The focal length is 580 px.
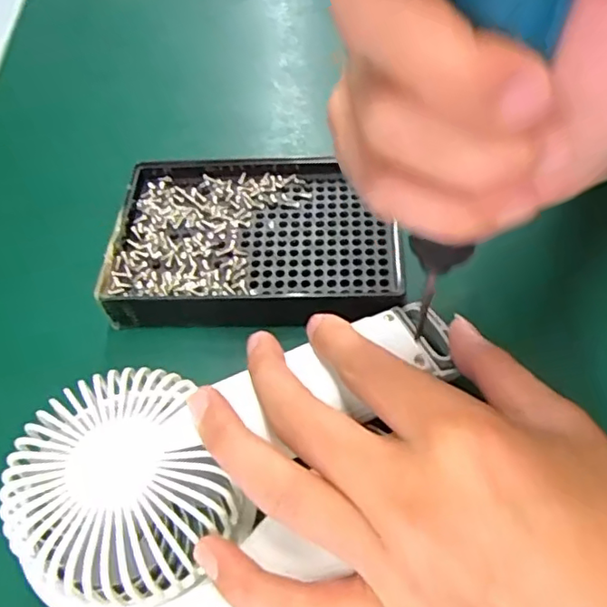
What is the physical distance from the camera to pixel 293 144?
0.345 metres

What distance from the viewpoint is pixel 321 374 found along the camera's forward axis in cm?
22.9

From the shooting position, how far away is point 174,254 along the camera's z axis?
0.282 m

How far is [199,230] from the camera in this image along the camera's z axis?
11.41 inches

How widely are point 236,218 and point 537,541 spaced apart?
199 millimetres

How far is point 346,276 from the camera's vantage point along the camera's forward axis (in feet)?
0.888

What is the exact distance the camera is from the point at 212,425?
7.44 inches

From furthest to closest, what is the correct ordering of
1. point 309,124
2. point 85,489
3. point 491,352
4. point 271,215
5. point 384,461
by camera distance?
point 309,124 → point 271,215 → point 491,352 → point 85,489 → point 384,461

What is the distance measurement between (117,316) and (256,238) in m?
0.076

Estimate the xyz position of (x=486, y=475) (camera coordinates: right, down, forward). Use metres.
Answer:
(0.050, 0.047, 0.158)

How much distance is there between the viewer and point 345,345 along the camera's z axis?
206 mm

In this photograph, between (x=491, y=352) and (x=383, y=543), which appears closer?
(x=383, y=543)

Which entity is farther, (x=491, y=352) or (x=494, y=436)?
(x=491, y=352)

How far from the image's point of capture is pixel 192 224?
29.2 centimetres

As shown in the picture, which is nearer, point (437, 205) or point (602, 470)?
point (437, 205)

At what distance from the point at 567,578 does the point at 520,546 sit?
0.045 ft

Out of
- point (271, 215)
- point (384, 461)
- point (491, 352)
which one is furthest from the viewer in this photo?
point (271, 215)

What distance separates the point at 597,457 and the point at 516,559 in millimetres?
47

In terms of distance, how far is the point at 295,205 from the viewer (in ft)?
0.972

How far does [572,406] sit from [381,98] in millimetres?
131

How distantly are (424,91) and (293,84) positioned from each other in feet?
0.888

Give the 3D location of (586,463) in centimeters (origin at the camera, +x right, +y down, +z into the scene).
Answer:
(8.5, 4.8, 17.3)

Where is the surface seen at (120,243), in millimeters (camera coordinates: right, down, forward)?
(-88, -29, 281)
